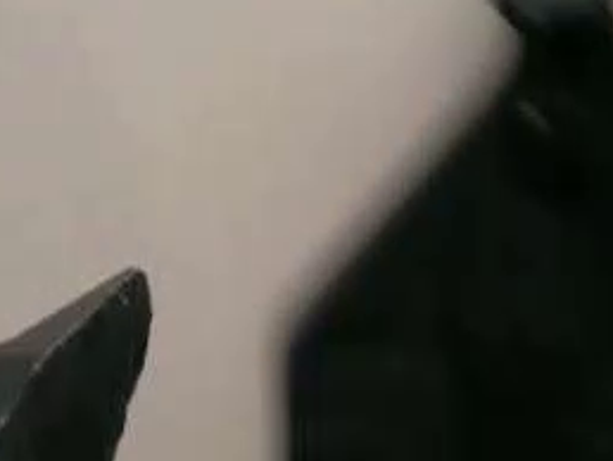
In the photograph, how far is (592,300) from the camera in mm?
368

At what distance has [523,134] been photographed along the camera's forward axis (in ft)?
1.251

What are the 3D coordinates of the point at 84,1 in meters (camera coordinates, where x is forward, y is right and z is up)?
(0.565, -0.153, 0.119)

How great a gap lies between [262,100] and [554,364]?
8.74 inches

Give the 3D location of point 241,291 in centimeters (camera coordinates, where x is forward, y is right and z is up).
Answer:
(50.3, -4.1, -3.0)

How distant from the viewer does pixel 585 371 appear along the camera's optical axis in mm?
371

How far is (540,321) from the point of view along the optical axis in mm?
378

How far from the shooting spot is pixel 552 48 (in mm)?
371

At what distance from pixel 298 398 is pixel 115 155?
8.50 inches

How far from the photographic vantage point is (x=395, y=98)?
45.1 centimetres

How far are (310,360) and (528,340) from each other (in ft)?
0.379

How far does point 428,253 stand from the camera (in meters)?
0.398

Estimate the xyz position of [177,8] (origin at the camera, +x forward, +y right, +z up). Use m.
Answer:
(0.527, -0.084, 0.109)

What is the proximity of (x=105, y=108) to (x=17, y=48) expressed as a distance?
89mm

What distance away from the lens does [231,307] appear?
1.665 ft

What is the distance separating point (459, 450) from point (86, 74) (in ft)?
1.089

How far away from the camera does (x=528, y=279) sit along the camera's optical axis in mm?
379
